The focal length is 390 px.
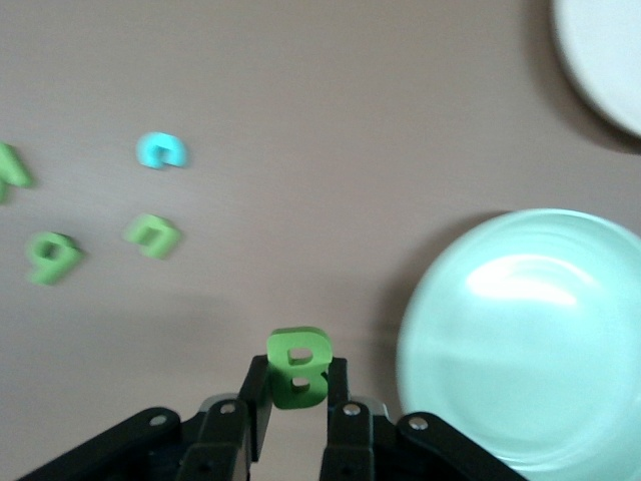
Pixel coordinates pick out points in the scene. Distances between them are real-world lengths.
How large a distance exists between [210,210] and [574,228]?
23.9 centimetres

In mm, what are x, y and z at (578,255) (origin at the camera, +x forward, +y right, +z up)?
(263, 174, -7)

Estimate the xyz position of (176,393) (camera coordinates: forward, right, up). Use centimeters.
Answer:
(25.4, -9.7, -9.8)

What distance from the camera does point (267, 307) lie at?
0.258 meters

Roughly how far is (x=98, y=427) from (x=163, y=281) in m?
0.104

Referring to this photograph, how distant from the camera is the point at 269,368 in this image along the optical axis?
15.0 centimetres

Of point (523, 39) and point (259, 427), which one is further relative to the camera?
point (523, 39)

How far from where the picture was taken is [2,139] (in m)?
0.248

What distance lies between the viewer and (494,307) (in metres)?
0.262

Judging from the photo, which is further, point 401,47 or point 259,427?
point 401,47

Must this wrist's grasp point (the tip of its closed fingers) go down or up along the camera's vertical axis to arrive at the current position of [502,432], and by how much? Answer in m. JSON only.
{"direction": "down", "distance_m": 0.065}

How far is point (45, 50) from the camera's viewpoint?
0.250 metres

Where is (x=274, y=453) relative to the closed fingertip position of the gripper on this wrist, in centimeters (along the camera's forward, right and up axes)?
(9.4, -2.2, -7.7)

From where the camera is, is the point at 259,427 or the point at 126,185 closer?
the point at 259,427

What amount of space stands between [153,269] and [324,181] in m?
0.126

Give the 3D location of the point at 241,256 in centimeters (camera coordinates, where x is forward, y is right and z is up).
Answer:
(25.7, -5.4, -0.7)

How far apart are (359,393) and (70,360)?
191 mm

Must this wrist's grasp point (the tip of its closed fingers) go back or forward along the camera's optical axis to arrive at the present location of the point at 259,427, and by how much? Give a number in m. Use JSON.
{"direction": "back", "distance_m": 0.029}

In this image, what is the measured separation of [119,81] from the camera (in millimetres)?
253

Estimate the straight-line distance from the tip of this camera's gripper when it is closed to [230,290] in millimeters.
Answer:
111

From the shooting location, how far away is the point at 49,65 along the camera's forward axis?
0.821 ft

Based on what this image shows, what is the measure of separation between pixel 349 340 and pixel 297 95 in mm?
168

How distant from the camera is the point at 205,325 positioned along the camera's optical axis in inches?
10.07

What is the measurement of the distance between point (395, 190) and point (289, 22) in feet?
0.440

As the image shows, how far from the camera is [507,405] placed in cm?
26.2
